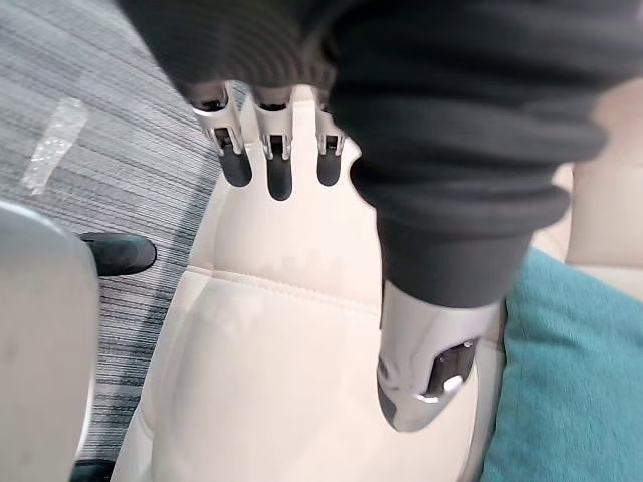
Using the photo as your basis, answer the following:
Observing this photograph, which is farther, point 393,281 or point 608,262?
point 608,262

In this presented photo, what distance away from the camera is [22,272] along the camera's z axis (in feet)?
0.581

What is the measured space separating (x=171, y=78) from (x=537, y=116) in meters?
0.088

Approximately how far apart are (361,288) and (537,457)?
9.90 inches

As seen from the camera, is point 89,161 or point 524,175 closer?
point 524,175

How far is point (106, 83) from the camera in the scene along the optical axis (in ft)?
1.745

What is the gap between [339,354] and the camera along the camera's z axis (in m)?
0.241

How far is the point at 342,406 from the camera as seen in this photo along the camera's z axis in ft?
0.773

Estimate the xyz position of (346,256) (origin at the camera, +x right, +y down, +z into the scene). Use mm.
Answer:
(14, 6, 252)

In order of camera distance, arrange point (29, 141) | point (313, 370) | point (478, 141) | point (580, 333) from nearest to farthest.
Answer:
point (478, 141)
point (313, 370)
point (580, 333)
point (29, 141)

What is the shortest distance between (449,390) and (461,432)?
29.0 cm

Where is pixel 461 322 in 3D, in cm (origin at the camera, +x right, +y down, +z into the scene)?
(2.8, 1.6, 6.5)

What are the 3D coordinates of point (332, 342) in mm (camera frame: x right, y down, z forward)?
(2, 75, 242)

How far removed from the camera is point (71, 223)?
490 millimetres

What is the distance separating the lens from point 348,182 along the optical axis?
0.267 metres

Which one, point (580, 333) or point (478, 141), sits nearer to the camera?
point (478, 141)

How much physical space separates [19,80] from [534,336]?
0.814 metres

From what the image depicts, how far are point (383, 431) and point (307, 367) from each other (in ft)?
0.275

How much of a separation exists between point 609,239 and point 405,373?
2.190 ft

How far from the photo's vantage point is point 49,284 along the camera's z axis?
0.191 meters

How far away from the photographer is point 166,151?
567 millimetres

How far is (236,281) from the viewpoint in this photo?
265 mm

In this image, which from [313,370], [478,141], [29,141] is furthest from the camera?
[29,141]
